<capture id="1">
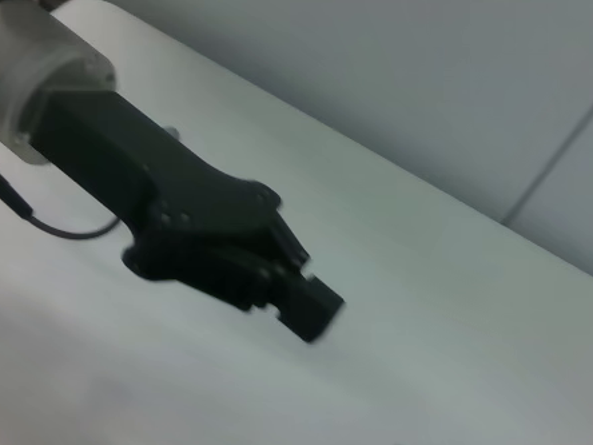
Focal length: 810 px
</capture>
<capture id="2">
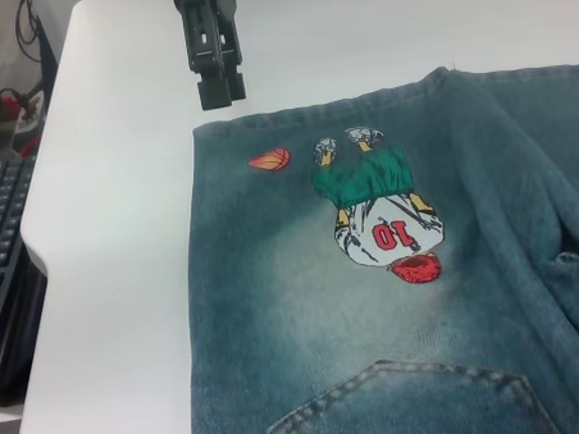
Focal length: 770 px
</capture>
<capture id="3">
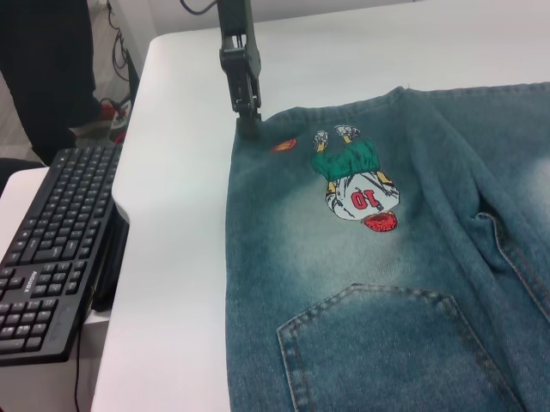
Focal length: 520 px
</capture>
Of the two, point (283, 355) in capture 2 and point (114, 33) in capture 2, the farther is point (114, 33) in capture 2.
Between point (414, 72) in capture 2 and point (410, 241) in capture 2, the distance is 19.8 centimeters.
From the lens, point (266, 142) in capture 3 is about 51.2 centimeters away.
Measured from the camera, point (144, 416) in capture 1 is 40.1 centimeters away.
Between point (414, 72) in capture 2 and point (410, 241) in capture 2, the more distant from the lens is point (414, 72) in capture 2.
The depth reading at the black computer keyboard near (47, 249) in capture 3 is 66.0 centimeters.
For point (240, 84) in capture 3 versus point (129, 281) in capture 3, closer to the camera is point (129, 281) in capture 3.
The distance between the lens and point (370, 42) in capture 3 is 67.4 centimeters.
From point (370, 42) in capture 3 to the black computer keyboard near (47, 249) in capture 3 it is 48.7 centimeters.
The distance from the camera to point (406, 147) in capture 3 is 48.0 centimeters.
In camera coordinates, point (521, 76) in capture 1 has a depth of 62.7 centimeters.
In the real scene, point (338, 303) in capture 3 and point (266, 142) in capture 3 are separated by 21.3 centimeters, point to point.
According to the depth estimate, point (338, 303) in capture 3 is 35.1 centimeters from the camera.
